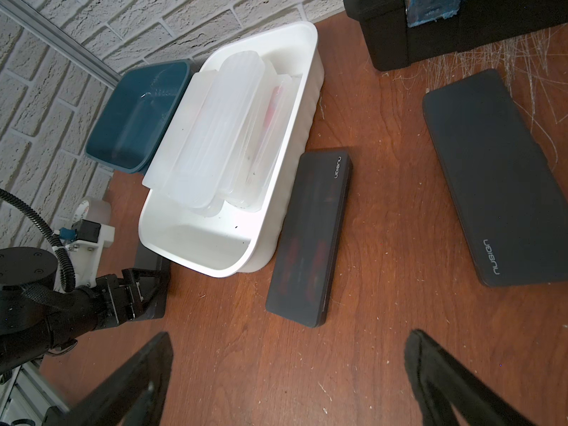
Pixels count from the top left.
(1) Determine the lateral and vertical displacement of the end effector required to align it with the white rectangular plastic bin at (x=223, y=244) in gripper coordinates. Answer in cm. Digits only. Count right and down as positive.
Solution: -10.6, 12.2
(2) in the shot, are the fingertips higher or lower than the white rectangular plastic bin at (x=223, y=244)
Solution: lower
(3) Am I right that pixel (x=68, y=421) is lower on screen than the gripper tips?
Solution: yes
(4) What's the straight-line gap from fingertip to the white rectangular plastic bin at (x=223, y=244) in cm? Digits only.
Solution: 29.3
